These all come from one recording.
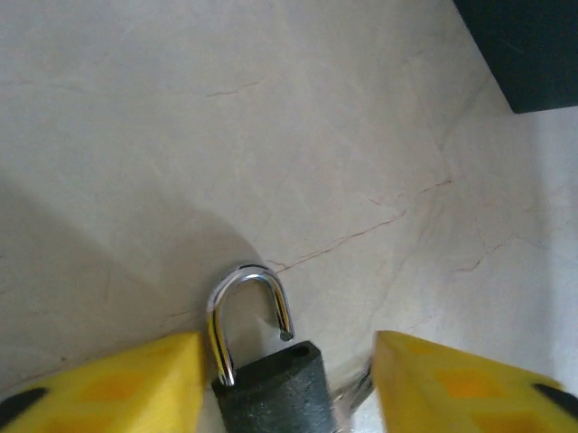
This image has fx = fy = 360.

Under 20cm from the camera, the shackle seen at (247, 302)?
yes
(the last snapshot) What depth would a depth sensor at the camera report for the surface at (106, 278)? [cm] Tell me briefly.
Roughly 8.0cm.
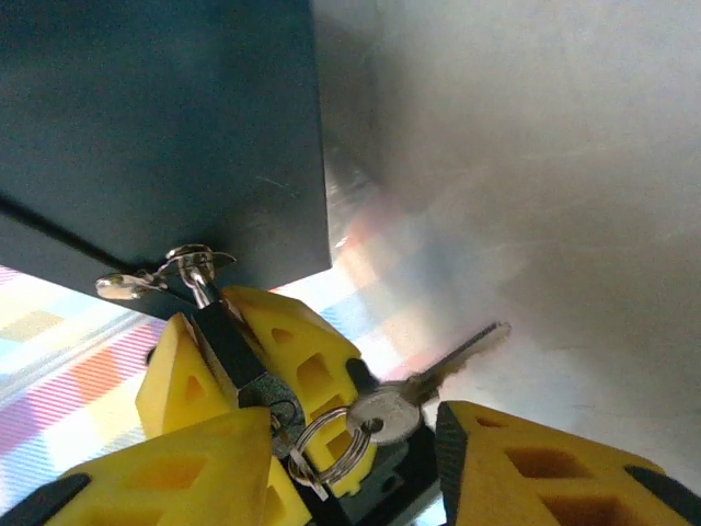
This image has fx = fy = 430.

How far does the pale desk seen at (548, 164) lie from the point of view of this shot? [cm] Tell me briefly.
About 7.4cm.
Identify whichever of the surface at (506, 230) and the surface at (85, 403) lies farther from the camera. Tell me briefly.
Looks like the surface at (85, 403).
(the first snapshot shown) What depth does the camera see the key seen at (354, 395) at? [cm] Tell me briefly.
About 13.5cm from the camera.
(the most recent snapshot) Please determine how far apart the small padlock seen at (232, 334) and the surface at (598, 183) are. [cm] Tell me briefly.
roughly 7.8cm
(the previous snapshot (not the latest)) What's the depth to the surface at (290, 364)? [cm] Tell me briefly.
That's 9.9cm.
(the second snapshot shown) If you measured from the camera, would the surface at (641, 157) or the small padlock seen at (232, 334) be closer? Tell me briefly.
I'd say the surface at (641, 157).
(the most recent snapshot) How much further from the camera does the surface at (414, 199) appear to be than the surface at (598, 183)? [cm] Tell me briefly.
The surface at (414, 199) is 7.2cm farther back.
